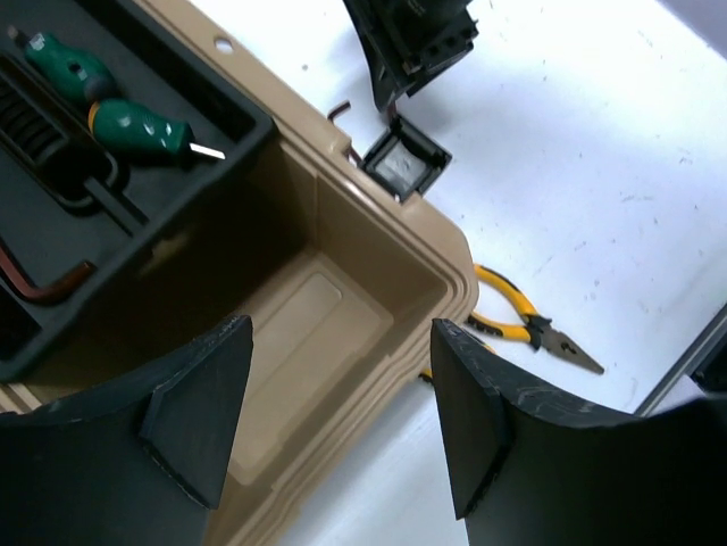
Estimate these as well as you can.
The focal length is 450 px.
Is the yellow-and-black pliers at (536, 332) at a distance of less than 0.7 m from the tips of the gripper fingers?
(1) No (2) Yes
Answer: (2)
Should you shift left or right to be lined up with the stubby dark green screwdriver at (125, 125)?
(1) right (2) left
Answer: (2)
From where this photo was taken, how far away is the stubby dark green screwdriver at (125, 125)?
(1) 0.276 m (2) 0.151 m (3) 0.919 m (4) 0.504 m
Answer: (1)
